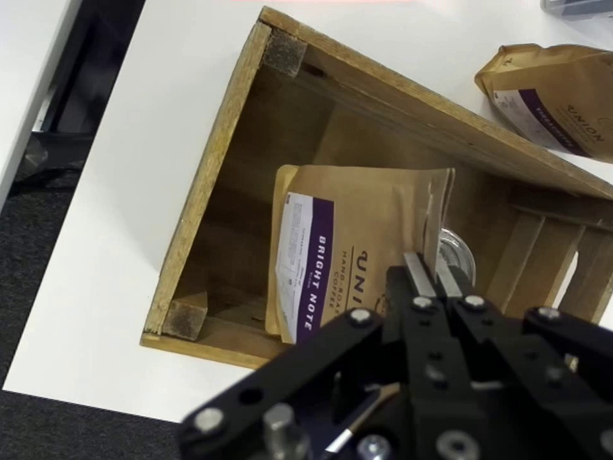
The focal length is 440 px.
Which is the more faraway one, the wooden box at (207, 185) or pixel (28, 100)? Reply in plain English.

Pixel (28, 100) is deeper.

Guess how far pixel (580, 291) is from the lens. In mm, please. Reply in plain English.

Depth: 383 mm.

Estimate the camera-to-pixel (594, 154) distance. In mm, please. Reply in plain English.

Maybe 377 mm.

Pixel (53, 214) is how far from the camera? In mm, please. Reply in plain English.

It's about 1091 mm away.

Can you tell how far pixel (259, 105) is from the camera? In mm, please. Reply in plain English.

399 mm, roughly.

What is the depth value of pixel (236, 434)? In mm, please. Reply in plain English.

Somewhere near 81 mm.

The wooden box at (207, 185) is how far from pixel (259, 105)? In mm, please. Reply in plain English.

The distance is about 157 mm.

